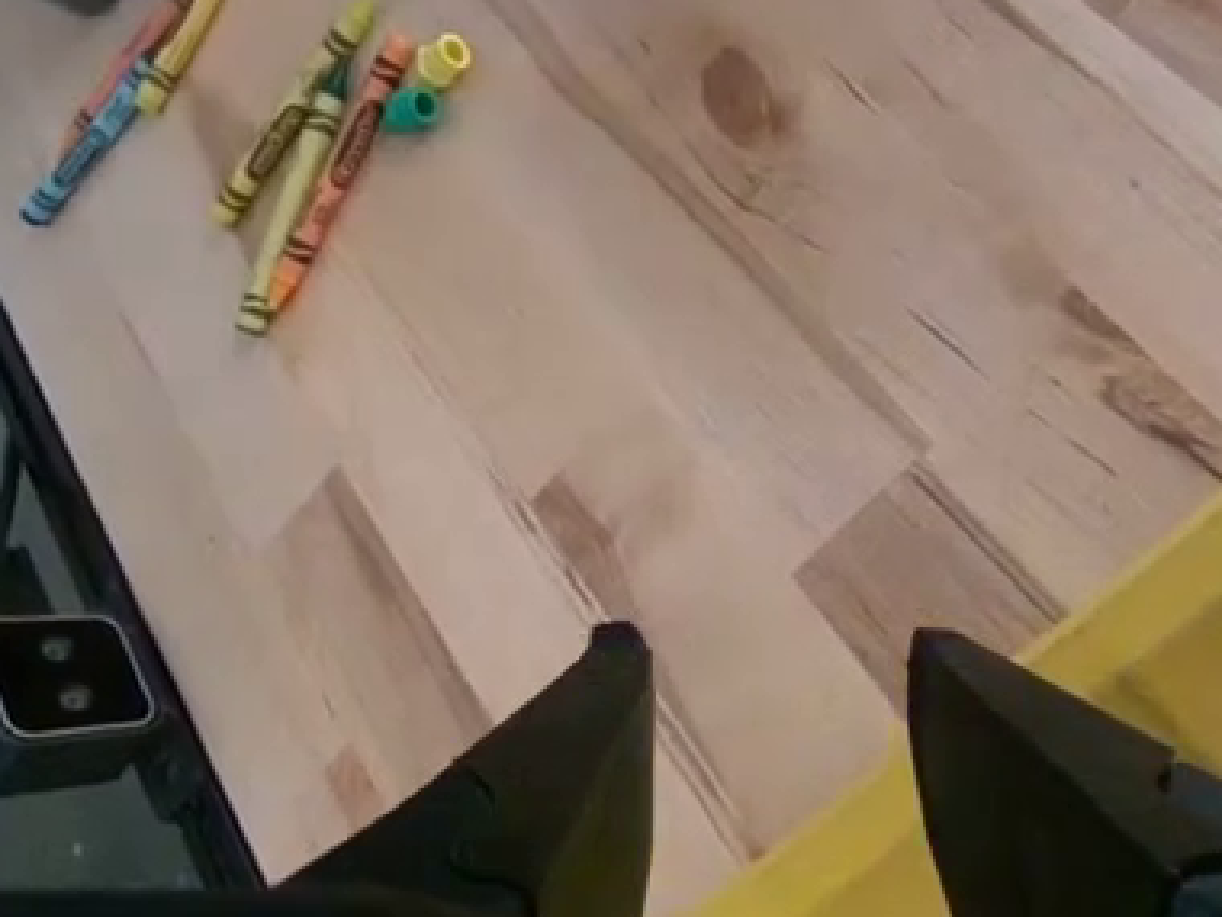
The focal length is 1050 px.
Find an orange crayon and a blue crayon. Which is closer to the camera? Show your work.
Orange crayon: at (364, 123), depth ≈ 31.9 cm
Blue crayon: at (114, 120), depth ≈ 38.0 cm
Depths: 31.9 < 38.0
Closer: orange crayon
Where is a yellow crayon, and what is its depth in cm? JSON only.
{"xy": [348, 27], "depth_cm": 32.8}
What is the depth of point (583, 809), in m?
0.066
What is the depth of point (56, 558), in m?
0.355
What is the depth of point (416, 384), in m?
0.302
